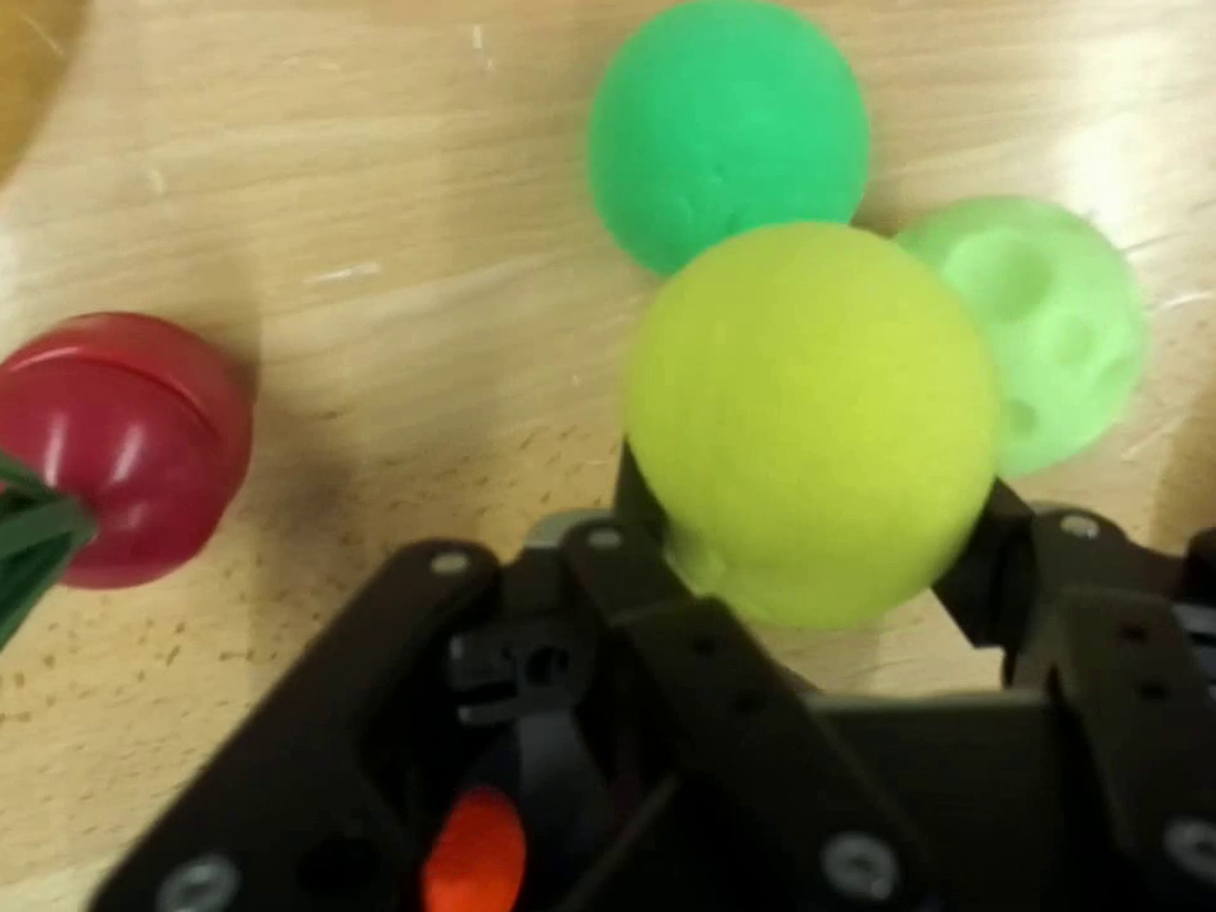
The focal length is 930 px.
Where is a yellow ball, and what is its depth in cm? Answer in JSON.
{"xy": [812, 407], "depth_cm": 12.9}
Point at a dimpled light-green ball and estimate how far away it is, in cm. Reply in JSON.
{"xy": [1040, 331], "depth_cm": 18.8}
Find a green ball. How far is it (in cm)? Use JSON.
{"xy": [727, 134], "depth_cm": 17.5}
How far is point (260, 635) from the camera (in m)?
0.243
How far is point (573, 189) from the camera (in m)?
0.226
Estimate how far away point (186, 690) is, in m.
0.244
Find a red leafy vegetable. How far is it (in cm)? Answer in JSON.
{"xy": [117, 445], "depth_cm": 17.5}
